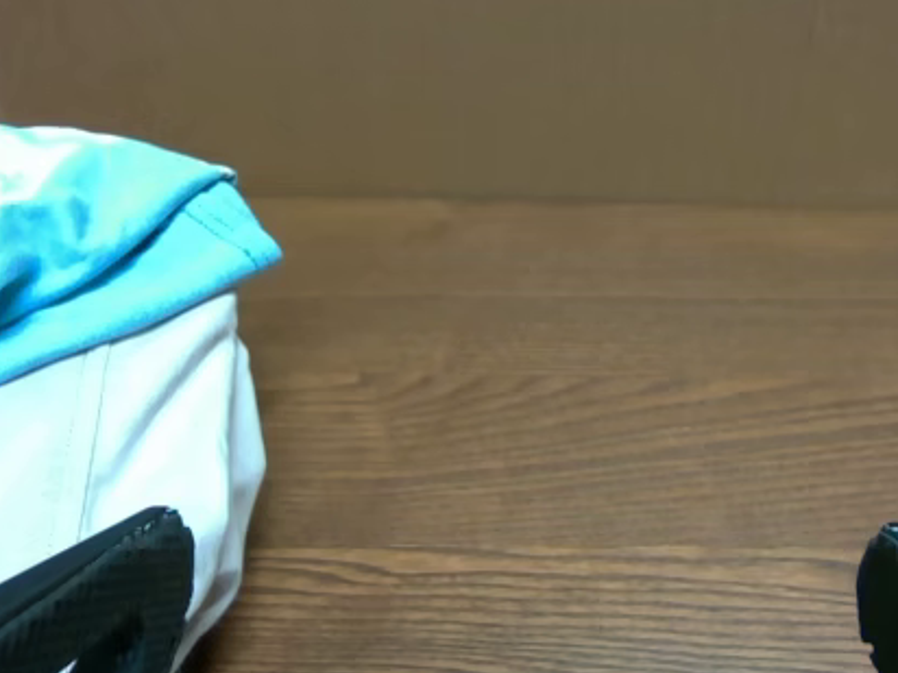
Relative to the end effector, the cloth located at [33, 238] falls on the left.
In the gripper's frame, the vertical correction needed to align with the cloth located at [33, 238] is 2.5 cm down.
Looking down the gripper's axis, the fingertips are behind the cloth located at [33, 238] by 17.7 cm.
